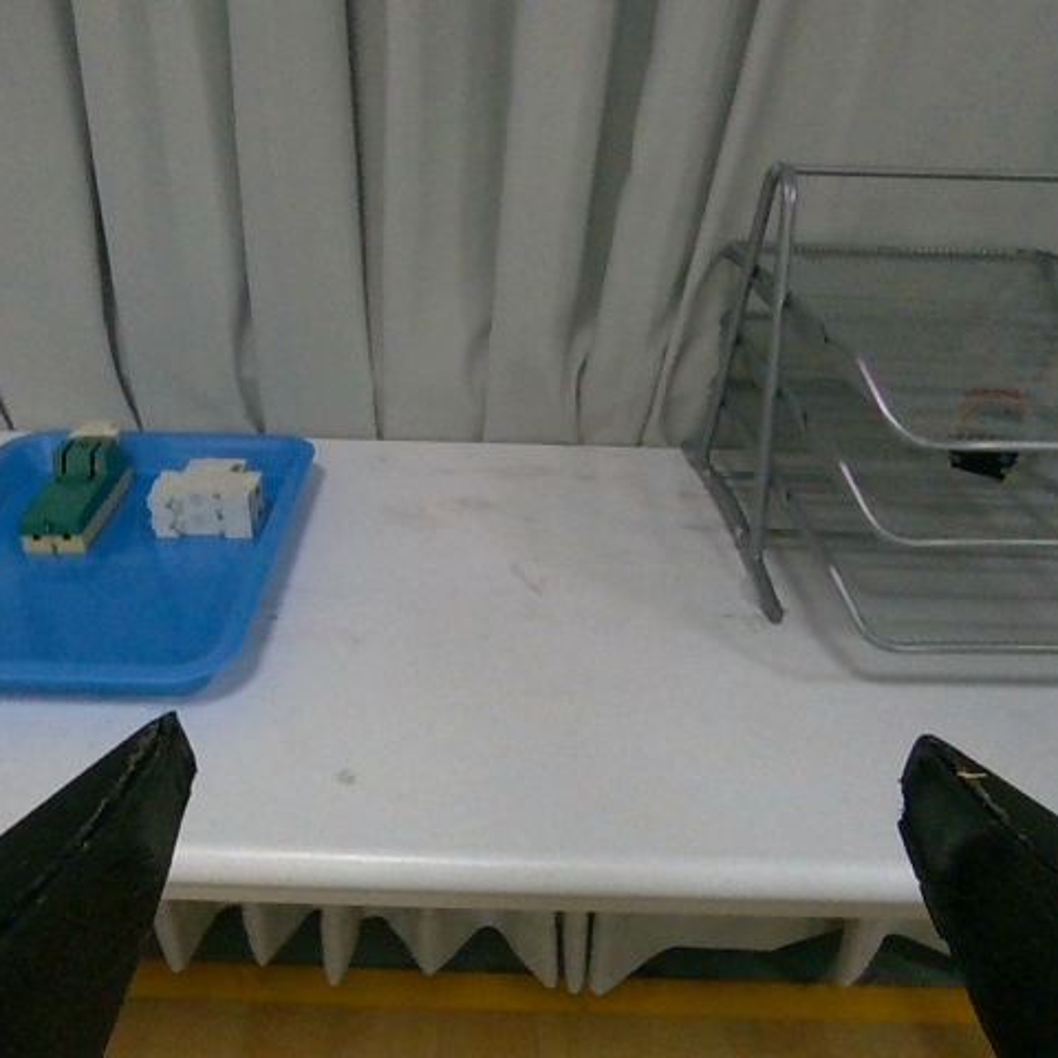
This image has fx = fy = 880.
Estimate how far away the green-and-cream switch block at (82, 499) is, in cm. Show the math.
True size ≈ 5.7 cm
Endpoints: (46, 481), (111, 514)
Size in the image = √((111 − 46)² + (514 − 481)²) = 73 px
Depth = focal length × true size ÷ size in the image = 880 × 5.7 ÷ 73 = 68.7 cm
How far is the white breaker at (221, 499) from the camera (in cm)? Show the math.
True size ≈ 8.2 cm
Endpoints: (148, 499), (263, 499)
Size in the image = 263 − 148 = 115 px
Depth = focal length × true size ÷ size in the image = 880 × 8.2 ÷ 115 = 62.7 cm
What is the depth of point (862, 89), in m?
0.610
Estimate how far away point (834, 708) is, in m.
0.504
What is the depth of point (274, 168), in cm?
65.8
